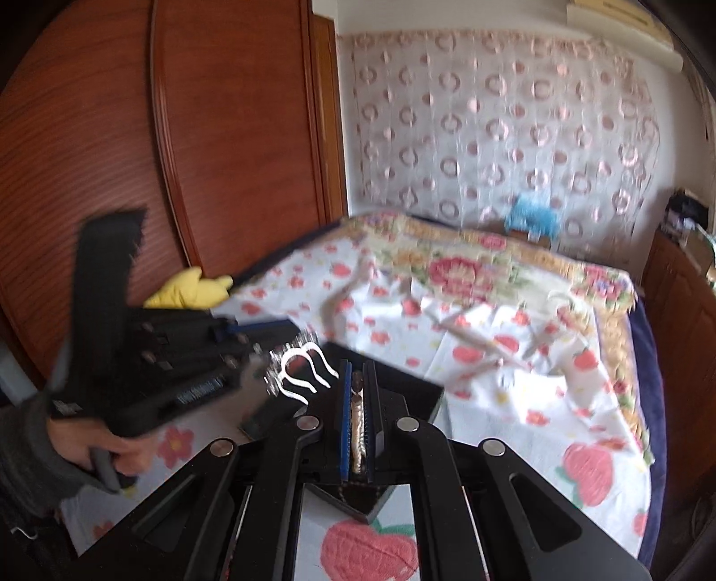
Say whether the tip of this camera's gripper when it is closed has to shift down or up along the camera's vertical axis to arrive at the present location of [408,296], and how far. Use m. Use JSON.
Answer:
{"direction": "up", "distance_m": 0.052}

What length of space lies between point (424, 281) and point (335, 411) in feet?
2.945

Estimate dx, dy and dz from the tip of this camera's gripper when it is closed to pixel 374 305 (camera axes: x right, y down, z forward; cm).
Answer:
(4.9, -2.6, 68.3)

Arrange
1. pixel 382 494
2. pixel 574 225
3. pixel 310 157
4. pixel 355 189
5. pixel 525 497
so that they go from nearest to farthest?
pixel 525 497, pixel 382 494, pixel 310 157, pixel 574 225, pixel 355 189

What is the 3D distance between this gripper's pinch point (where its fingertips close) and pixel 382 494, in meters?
0.097

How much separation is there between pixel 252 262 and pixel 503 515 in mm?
1121

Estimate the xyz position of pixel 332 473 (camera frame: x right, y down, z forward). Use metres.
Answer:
(-0.007, 0.046, 0.063)

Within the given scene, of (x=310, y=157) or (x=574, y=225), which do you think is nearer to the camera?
(x=310, y=157)

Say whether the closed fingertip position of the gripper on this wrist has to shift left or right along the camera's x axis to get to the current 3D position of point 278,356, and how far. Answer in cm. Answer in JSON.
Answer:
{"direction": "left", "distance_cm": 5.9}

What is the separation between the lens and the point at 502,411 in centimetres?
43.1

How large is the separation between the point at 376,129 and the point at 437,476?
2206 millimetres

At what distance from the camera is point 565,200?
1332 mm

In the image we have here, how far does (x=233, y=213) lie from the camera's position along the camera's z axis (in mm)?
903

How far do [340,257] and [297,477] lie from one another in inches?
38.91

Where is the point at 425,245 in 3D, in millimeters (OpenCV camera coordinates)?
(299, -246, 1170)

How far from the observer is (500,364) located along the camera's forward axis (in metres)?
0.543

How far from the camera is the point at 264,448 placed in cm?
6.9

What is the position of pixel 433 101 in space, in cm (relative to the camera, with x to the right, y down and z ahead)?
(51.7, -135.8, 145.9)

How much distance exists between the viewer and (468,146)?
1.527m

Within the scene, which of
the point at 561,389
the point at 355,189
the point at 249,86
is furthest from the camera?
the point at 355,189

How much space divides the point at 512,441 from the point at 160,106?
107.1cm

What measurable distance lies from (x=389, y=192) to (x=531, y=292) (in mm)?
1515

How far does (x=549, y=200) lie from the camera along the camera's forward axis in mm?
1414

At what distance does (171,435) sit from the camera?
0.237 meters

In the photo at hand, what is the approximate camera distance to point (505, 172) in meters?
1.495

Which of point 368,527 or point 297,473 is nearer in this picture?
point 297,473
